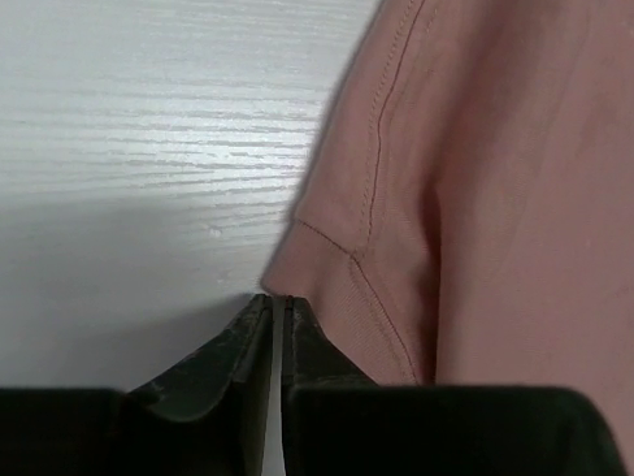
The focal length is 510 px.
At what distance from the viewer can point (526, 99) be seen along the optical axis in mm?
164

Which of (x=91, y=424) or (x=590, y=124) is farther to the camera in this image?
(x=590, y=124)

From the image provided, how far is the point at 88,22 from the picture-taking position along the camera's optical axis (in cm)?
13.5

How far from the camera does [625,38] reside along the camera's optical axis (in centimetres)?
18.7

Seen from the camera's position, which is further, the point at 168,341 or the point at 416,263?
the point at 416,263

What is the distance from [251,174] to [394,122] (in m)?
0.05

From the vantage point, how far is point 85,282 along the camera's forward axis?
137 mm

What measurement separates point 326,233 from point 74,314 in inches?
2.94

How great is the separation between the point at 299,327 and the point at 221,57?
0.08 meters

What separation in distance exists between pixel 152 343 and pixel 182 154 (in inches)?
2.15

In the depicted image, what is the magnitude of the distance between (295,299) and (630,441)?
16.4 cm

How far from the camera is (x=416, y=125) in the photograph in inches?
6.49

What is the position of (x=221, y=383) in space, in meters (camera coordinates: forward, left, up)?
(0.082, 0.016, -0.024)

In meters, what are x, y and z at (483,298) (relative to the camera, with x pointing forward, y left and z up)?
(0.172, -0.056, -0.020)

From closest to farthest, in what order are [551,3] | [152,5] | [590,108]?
[152,5]
[551,3]
[590,108]

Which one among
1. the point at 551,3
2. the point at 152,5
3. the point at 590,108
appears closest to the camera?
the point at 152,5

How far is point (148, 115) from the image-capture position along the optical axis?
14.0 centimetres

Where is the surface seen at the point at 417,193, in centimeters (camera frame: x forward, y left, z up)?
(16.7, -3.2, 1.4)

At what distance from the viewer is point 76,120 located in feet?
0.44

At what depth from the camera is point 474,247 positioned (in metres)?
0.17

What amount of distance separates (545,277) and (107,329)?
148 millimetres

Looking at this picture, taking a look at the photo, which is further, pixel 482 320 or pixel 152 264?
pixel 482 320

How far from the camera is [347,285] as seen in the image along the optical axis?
0.16m
